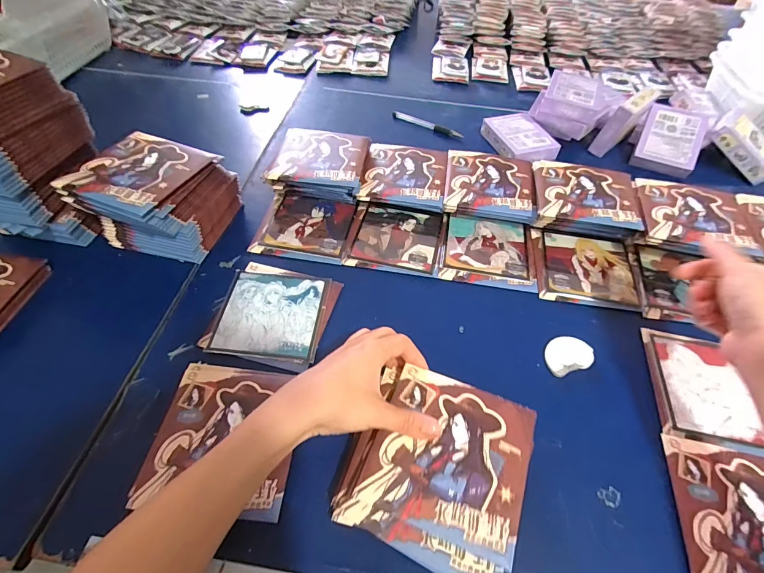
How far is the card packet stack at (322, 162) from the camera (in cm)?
53.0
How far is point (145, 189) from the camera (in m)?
0.406
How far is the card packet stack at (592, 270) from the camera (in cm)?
47.2
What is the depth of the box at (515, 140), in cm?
62.8
